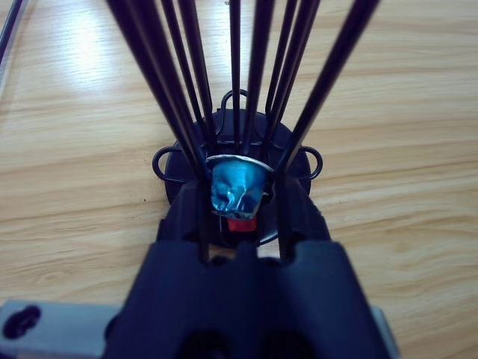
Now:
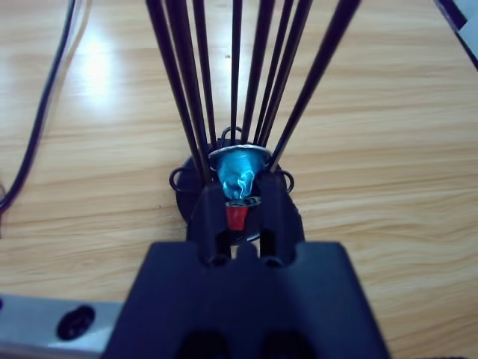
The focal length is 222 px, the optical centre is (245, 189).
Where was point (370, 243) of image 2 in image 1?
[416, 242]
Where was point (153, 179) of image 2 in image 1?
[135, 165]
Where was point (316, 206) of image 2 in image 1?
[347, 196]
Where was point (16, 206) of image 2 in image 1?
out of view
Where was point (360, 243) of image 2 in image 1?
[403, 243]
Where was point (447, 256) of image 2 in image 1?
out of view
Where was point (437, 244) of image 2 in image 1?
out of view
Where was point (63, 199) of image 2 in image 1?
[20, 193]
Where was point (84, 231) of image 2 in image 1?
[48, 235]
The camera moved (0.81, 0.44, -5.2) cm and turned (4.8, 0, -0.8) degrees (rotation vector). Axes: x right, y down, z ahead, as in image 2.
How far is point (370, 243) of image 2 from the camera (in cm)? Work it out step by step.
Same point in image 1: (416, 242)
Lens distortion: small
Without the rotation = (416, 242) rotated by (-4.8, 0, 0.8) degrees = (419, 265)
Disparity in x = 419 − 370 = 49 px
Pixels from centre = 419 − 245 = 174 px
Depth = (focal length × move right − pixels from centre × move ahead) ÷ disparity = (222 × 0.81 − 174 × (-5.2)) ÷ 49 = (179.82 − (-904.8)) ÷ 49 = 1084.62 ÷ 49 = 22.1 cm
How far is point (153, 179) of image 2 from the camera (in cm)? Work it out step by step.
Same point in image 1: (135, 165)
Lens distortion: small
Without the rotation = (135, 165) rotated by (-4.8, 0, 0.8) degrees = (136, 182)
Disparity in x = 136 − 153 = -17 px
Pixels from centre = 136 − 245 = -109 px
Depth = (focal length × move right − pixels from centre × move ahead) ÷ disparity = (222 × 0.81 − (-109) × (-5.2)) ÷ (-17) = (179.82 − 566.8) ÷ (-17) = -386.98 ÷ (-17) = 22.8 cm
